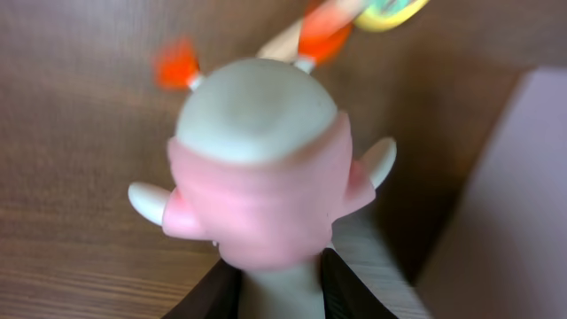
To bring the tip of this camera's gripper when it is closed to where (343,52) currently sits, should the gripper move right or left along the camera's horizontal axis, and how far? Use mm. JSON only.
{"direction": "right", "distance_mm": 35}

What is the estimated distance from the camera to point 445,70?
7.00 inches

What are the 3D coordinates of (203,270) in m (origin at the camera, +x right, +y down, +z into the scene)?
(-0.060, 0.082, 0.211)

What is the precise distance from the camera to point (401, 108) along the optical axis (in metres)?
0.18

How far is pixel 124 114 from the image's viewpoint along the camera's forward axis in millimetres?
162

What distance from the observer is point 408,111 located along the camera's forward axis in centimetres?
18.5

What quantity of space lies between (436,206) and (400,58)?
117mm

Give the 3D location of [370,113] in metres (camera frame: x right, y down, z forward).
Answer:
(0.054, -0.029, 0.182)

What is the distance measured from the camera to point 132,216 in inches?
7.36

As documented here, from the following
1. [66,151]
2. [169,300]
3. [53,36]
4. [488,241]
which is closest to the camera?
[53,36]

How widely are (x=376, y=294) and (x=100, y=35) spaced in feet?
0.88

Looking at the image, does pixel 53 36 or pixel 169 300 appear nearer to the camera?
pixel 53 36

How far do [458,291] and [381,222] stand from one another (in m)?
0.07

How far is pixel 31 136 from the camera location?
0.524 feet

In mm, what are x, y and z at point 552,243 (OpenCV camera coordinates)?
(143, 44, 153)

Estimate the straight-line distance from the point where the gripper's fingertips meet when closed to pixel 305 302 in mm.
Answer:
18

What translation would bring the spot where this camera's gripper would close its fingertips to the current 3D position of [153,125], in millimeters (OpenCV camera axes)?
(-75, -54, 71)

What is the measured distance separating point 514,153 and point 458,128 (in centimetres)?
3.5

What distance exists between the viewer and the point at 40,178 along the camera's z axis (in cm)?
16.9

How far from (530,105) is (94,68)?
25.7 cm

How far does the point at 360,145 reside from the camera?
18.9 cm

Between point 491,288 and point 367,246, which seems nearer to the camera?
point 491,288

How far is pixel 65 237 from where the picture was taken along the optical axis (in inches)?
7.32

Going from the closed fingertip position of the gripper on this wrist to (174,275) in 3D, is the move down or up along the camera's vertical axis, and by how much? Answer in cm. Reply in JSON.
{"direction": "down", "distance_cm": 5.0}

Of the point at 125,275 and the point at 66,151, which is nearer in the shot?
the point at 66,151

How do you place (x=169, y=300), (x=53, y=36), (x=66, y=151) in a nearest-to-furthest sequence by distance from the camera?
(x=53, y=36)
(x=66, y=151)
(x=169, y=300)

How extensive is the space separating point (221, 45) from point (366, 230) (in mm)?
162
